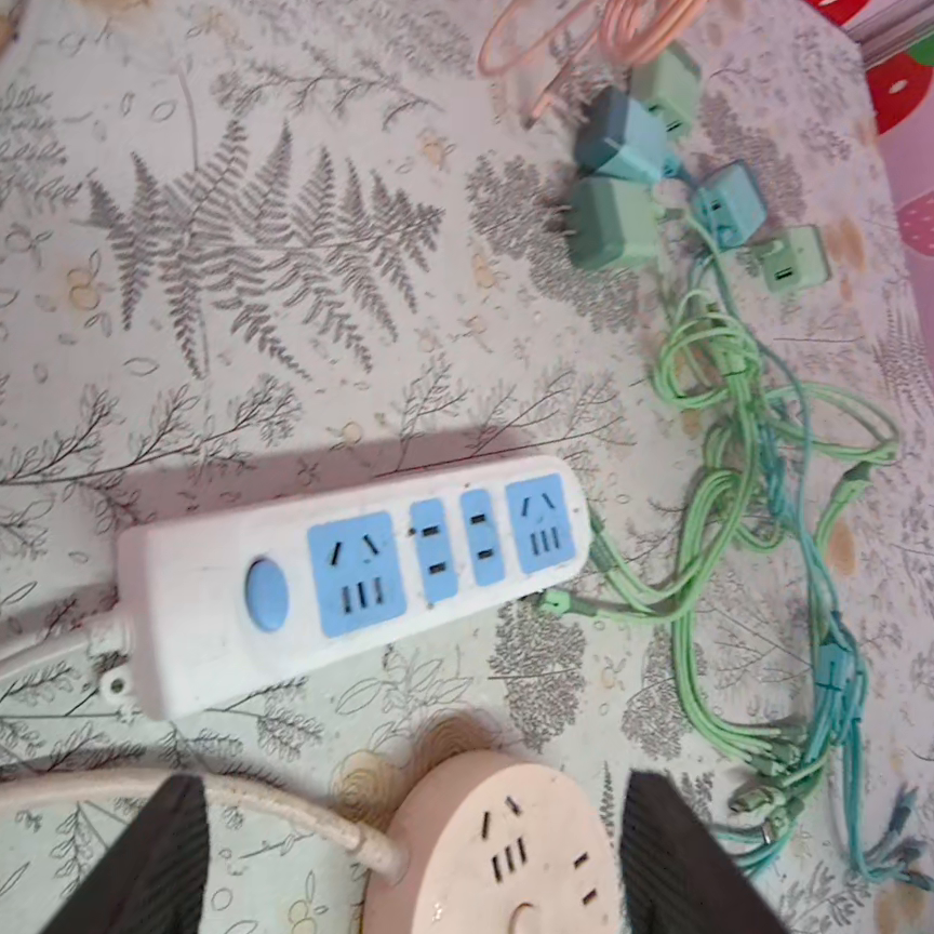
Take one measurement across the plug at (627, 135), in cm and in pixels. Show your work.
Physical size ~ 5.2 cm
Opposite edges: (582, 126), (669, 144)
Size in pixels = sqrt((669 - 582)**2 + (144 - 126)**2) = 89 px
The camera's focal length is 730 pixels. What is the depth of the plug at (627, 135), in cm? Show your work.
Depth = focal length * physical size / size in pixels = 730 * 5.2 / 89 = 42.7 cm
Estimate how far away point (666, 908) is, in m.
0.076
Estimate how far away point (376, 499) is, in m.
0.255
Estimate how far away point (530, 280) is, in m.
0.370
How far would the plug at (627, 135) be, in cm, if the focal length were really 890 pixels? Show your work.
Depth = focal length * physical size / size in pixels = 890 * 5.2 / 89 = 52.0 cm
